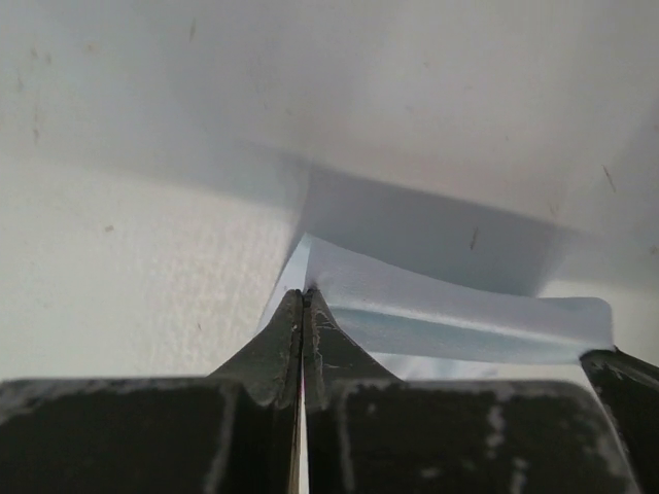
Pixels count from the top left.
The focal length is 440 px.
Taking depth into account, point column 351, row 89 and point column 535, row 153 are 8.6 cm apart.
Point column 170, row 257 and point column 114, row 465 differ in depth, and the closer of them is point column 114, row 465.
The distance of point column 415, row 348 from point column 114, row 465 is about 16.5 cm.
